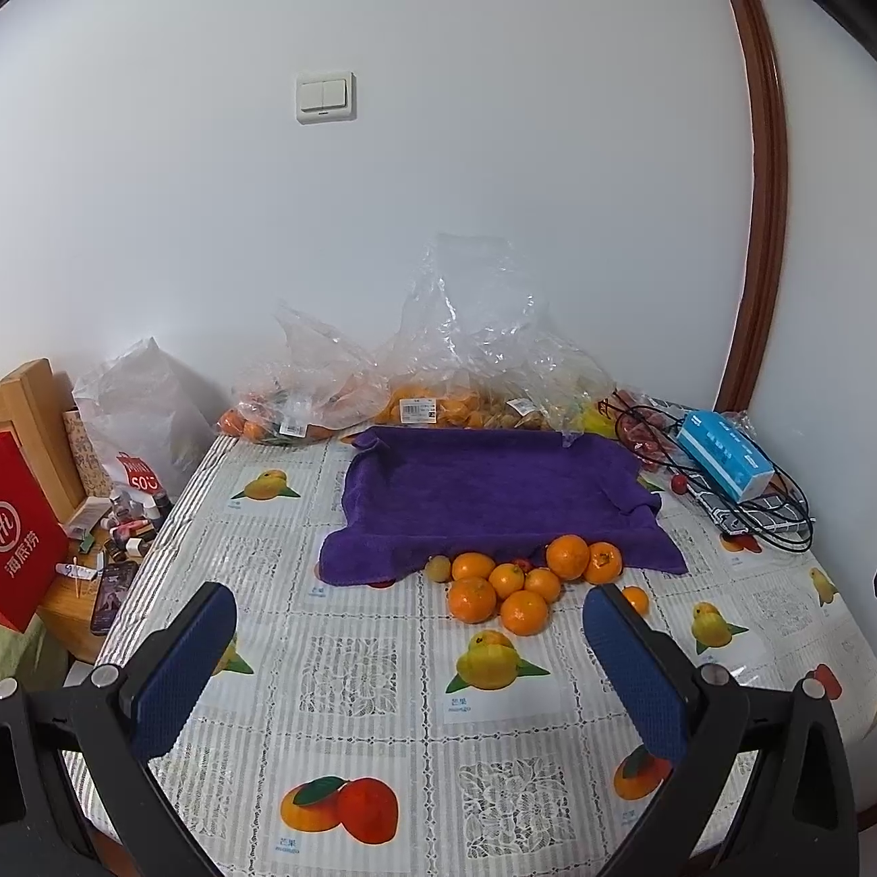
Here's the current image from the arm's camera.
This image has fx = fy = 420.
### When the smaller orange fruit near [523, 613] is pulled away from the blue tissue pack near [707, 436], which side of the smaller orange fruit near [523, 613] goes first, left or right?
Left.

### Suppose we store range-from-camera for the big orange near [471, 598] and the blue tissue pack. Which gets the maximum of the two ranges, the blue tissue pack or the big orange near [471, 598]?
The blue tissue pack.

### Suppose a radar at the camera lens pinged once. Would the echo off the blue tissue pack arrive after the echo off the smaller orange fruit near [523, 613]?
Yes.

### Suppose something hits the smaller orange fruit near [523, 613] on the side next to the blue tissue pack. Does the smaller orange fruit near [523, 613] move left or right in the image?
Left.

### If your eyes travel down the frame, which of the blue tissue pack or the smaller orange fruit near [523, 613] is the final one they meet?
The smaller orange fruit.

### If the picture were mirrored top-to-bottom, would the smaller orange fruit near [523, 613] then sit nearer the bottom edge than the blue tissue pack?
No.

